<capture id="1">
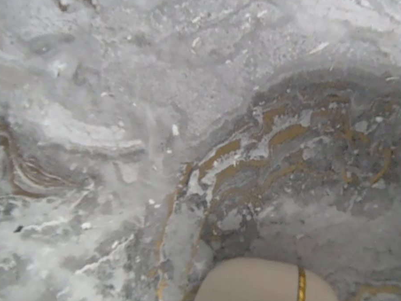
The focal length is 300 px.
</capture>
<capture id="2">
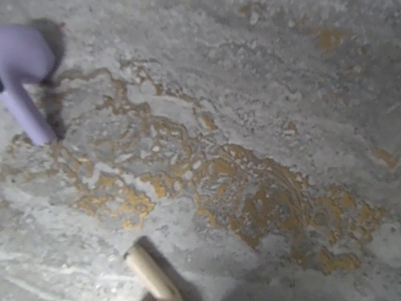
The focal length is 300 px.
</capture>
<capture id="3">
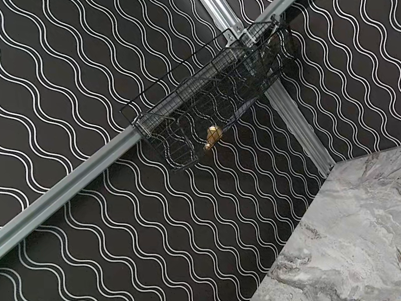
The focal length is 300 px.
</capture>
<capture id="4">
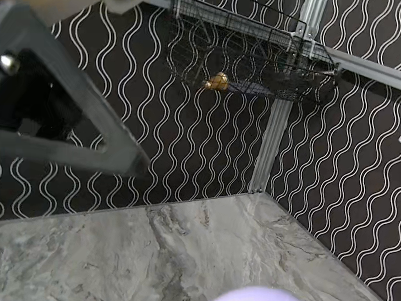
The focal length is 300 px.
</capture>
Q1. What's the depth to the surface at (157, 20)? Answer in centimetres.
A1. Depth: 60.2cm.

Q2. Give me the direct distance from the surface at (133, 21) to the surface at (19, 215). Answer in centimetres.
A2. Around 40.7cm, point to point.

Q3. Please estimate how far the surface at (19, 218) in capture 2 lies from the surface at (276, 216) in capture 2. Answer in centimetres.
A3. Just about 8.3cm.

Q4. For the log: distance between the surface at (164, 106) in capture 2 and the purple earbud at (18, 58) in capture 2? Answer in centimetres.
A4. Approximately 4.1cm.

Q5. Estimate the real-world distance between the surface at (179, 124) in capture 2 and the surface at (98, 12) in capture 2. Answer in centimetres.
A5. It's about 4.1cm.

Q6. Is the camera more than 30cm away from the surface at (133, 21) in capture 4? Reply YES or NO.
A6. YES

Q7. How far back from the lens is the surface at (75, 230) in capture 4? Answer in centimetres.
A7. I'd say 57.4cm.

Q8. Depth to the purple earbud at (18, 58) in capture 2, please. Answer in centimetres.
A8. Somewhere near 9.8cm.

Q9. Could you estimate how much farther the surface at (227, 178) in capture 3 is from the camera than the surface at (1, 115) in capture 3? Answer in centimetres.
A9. The gap is 14.7cm.

